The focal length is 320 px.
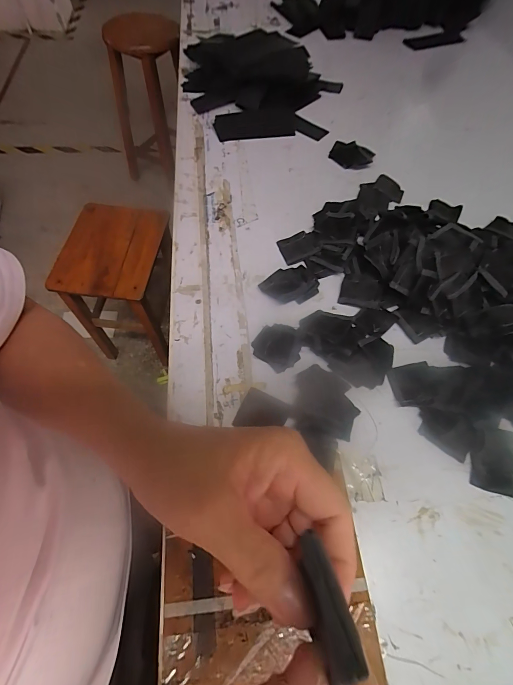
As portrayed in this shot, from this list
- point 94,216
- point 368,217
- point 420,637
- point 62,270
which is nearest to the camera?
point 420,637

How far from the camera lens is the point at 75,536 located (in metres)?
0.272

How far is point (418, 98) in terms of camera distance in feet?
2.429

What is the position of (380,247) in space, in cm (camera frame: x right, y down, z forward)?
(17.0, -13.0, 44.2)

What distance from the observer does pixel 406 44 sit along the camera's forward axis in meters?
0.855

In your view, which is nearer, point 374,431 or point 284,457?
point 284,457

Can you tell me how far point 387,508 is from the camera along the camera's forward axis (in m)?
0.329

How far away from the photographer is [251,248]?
494 millimetres

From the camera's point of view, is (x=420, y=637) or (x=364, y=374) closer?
(x=420, y=637)

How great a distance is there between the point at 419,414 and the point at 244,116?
646mm

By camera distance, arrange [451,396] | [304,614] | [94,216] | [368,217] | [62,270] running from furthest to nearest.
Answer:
[94,216], [62,270], [368,217], [451,396], [304,614]

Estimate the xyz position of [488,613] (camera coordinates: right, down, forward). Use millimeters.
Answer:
(211, 247, 294)

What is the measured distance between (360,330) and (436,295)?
0.325ft

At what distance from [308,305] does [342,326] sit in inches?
2.33

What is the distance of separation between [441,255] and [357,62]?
2.408ft

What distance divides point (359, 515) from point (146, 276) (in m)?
0.726

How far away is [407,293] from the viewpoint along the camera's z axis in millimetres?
418

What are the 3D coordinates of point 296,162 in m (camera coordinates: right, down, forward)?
(0.074, -0.335, 0.603)

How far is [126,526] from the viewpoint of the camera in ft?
1.041

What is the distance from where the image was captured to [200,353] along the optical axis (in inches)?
15.86

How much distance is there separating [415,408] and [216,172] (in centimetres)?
50.1

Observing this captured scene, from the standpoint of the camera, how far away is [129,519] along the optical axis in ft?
1.059

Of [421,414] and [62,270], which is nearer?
[421,414]
